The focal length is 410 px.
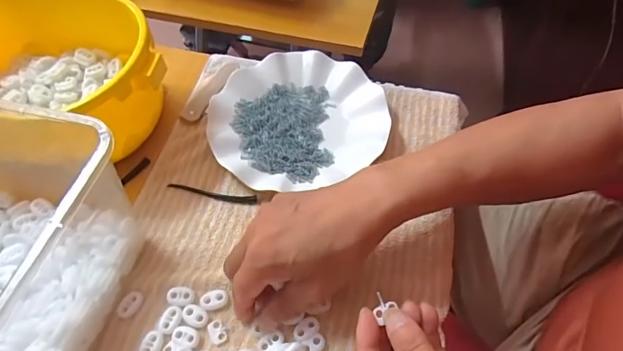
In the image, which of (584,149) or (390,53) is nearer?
(584,149)

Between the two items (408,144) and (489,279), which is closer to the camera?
(408,144)

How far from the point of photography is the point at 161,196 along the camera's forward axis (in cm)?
40.1

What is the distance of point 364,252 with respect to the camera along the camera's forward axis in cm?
28.4

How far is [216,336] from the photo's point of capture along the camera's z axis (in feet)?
1.076

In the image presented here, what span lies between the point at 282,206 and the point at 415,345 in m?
0.132

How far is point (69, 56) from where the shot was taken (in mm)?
445

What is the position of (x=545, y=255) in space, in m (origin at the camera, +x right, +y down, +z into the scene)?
(0.240, 0.082, 0.421)

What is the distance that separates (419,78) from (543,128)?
1.052 metres

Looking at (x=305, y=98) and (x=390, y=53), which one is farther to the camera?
(x=390, y=53)

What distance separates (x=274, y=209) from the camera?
309 millimetres

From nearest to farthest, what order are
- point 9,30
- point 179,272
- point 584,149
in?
point 584,149, point 179,272, point 9,30

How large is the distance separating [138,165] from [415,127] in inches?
11.54

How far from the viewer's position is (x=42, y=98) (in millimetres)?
426

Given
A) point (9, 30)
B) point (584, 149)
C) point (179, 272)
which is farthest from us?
point (9, 30)

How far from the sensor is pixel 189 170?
0.416 m

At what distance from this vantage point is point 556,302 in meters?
0.409

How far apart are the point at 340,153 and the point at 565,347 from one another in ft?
0.862

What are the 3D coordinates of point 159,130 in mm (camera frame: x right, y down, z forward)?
(-164, -49, 442)

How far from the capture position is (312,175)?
1.286 feet

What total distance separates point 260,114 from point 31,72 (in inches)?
9.92

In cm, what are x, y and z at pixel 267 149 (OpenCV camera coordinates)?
(-4.3, -2.5, 40.6)

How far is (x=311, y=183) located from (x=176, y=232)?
13.2 cm
